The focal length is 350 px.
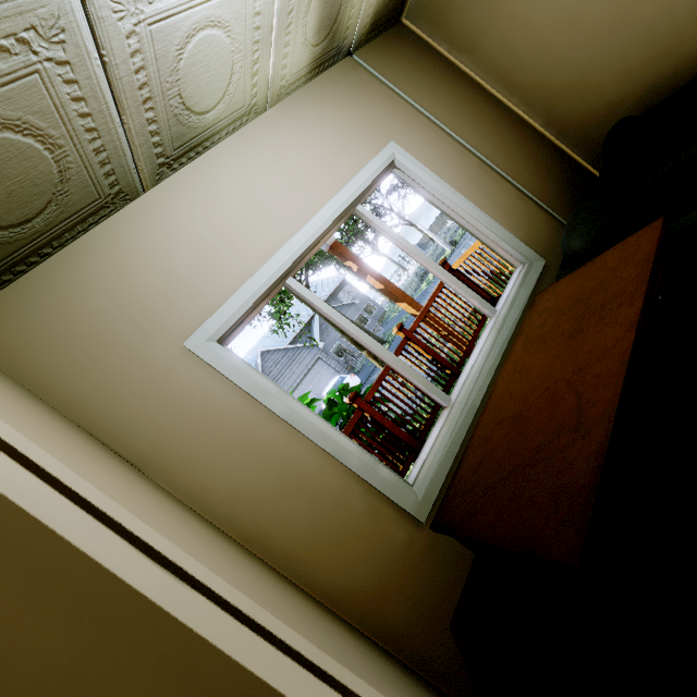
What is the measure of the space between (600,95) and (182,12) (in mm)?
3063

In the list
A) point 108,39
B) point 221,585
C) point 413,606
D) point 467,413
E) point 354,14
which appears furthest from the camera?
point 354,14

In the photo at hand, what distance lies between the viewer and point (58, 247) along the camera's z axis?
1.57m

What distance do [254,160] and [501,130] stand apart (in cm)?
215

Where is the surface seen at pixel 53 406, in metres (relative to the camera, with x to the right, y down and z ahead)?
(-1.17, 0.23, 1.39)

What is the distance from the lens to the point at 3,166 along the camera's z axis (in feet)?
3.89

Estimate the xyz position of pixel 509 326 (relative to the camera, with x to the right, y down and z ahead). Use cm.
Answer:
(102, -14, 221)

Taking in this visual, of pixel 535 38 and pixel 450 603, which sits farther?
pixel 535 38

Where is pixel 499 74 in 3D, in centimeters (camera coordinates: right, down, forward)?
(130, -236, 300)

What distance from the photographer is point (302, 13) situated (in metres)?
1.94

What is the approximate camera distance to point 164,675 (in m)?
0.37

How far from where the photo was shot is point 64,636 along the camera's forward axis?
1.19ft

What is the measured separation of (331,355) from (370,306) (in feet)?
30.7

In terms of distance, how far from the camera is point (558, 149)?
3074 mm

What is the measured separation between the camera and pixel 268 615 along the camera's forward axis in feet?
2.02

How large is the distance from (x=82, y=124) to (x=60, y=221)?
42cm

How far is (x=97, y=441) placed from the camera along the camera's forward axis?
1364 millimetres

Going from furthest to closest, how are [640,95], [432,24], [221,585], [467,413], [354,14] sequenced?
[432,24]
[640,95]
[354,14]
[467,413]
[221,585]

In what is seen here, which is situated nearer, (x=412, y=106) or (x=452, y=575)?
(x=452, y=575)

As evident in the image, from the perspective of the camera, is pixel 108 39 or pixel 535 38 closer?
pixel 108 39

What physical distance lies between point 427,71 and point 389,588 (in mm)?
3660

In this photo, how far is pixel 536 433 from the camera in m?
1.20

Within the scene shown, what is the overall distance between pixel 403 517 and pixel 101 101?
2.12m
